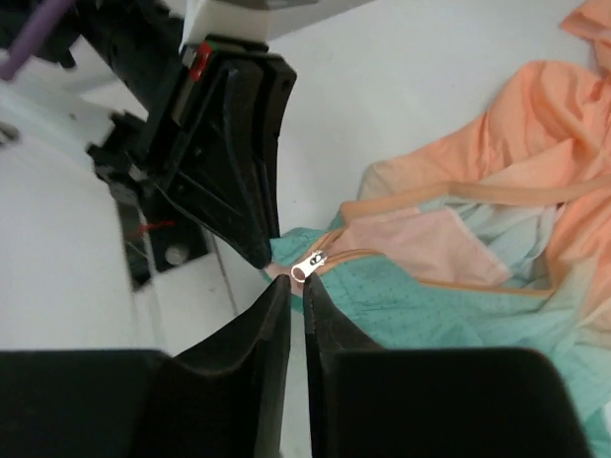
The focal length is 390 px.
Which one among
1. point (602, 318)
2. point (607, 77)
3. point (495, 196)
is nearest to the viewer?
point (602, 318)

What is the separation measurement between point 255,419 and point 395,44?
665mm

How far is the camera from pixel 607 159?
1.401ft

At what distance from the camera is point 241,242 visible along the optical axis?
0.821 ft

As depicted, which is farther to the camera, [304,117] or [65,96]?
[304,117]

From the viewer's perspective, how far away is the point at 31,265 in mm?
545

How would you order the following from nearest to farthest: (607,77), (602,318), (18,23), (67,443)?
(67,443), (18,23), (602,318), (607,77)

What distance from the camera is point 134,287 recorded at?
0.502 m

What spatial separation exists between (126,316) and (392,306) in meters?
0.366

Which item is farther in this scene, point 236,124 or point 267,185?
point 267,185

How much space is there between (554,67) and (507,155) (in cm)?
14.6

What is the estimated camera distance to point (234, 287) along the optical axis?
0.478 metres

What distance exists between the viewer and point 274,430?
0.295 ft

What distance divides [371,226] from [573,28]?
1.535ft

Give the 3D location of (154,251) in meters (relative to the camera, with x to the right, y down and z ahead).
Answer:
(-0.200, 0.029, 0.517)

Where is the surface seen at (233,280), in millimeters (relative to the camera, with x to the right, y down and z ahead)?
(-89, 64, 482)

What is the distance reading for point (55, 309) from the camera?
0.506 m

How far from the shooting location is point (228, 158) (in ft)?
0.752

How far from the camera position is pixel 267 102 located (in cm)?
23.0

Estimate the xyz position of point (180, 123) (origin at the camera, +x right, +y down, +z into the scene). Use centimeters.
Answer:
(-7.1, -5.9, 22.1)

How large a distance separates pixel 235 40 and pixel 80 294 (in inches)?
17.20

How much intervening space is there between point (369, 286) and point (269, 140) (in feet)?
0.370
